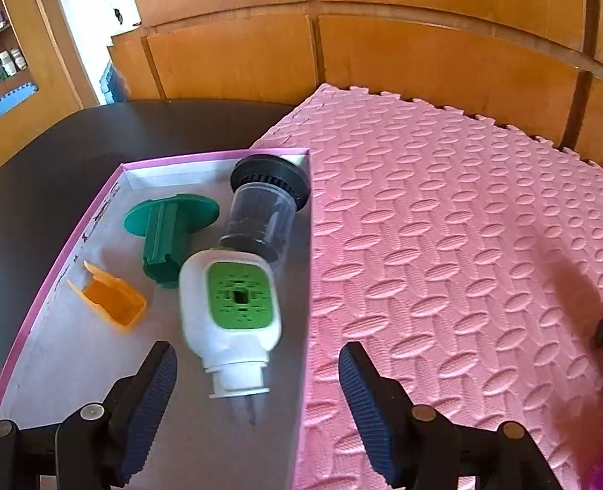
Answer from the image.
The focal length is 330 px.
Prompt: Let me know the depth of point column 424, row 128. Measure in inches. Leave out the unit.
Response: 13.8

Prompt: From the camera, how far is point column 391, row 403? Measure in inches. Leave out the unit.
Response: 3.3

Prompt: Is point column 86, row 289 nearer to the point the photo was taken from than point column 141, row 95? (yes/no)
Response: Yes

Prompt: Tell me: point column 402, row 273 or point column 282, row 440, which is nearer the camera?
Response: point column 282, row 440

